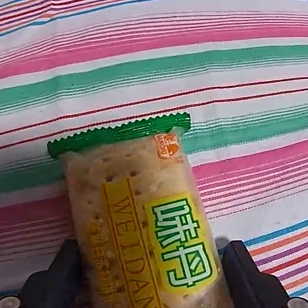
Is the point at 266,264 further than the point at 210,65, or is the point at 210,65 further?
the point at 210,65

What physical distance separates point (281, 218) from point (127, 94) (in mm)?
99

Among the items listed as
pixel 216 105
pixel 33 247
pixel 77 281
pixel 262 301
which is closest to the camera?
pixel 262 301

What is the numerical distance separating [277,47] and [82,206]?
15.2cm

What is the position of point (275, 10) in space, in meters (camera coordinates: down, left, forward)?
(-0.104, -0.087, 0.186)

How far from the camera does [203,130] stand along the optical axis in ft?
0.482

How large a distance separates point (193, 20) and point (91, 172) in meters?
0.121

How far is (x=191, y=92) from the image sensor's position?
155 mm

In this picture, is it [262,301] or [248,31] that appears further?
[248,31]

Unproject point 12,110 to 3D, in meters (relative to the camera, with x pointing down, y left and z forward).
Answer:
(-0.024, 0.075, 0.147)

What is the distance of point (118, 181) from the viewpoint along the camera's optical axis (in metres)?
0.109

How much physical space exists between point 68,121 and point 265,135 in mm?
101

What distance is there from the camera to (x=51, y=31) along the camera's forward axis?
0.168 metres

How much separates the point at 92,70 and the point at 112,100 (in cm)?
2.3

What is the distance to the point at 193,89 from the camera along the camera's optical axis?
15.6 centimetres

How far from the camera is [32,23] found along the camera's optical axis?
0.170m

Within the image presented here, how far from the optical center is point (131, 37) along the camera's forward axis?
16.8 cm

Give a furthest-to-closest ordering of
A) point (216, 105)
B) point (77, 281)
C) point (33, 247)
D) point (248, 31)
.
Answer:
1. point (248, 31)
2. point (216, 105)
3. point (33, 247)
4. point (77, 281)

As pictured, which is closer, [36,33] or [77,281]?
[77,281]

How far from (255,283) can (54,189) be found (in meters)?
0.095

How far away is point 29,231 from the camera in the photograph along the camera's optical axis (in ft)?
0.410

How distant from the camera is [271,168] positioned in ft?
0.466

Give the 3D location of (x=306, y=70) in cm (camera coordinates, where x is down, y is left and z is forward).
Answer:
(-5.4, -9.6, 16.7)
